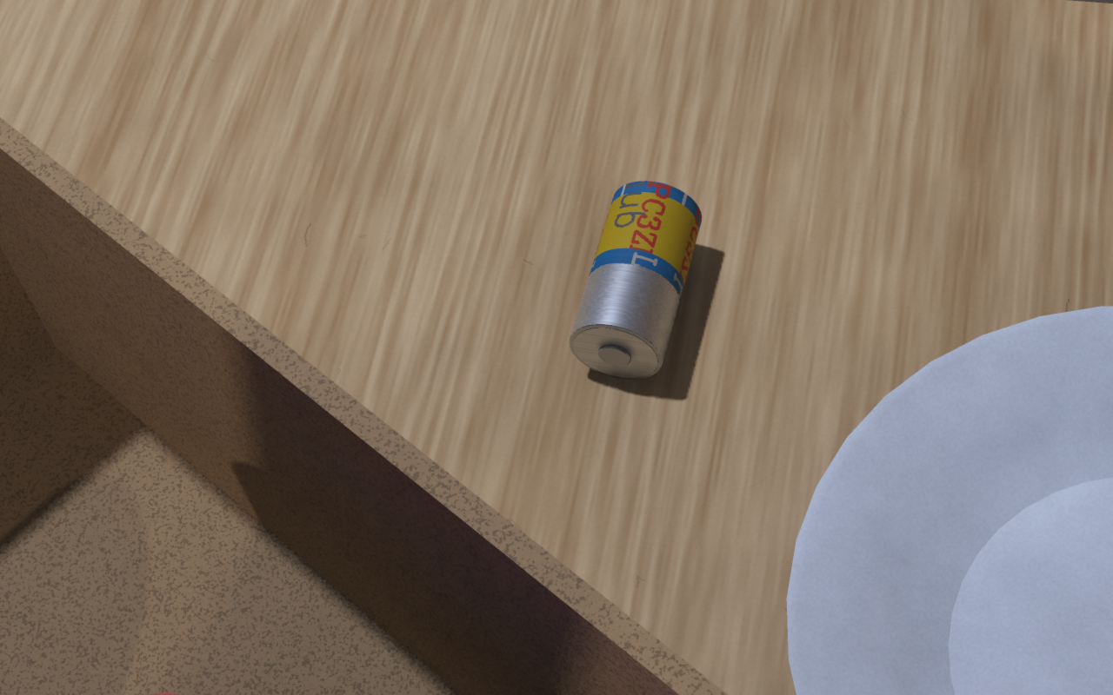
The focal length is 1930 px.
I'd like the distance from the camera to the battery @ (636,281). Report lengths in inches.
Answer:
20.4 inches
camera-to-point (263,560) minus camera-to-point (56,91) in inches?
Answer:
-4.1 inches
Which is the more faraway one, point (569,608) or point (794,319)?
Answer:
Point (794,319)
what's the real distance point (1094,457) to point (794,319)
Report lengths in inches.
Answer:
3.6 inches
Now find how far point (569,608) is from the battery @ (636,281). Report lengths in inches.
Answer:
6.7 inches
